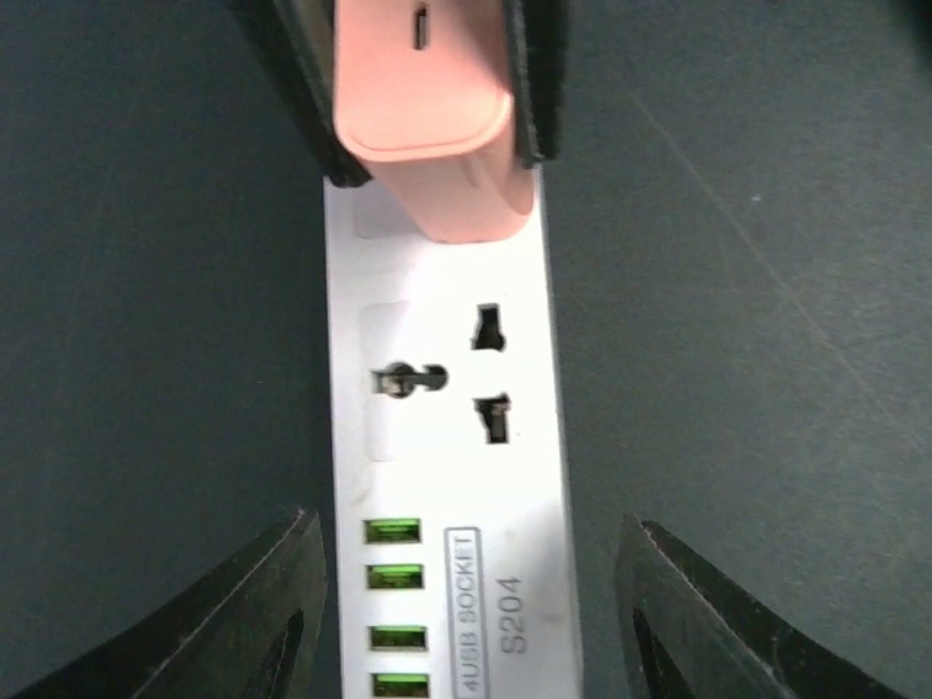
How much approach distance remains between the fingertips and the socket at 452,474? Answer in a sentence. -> Depth-wise, along the approach, the socket at 452,474 lies in front of the fingers by 2.4 centimetres.
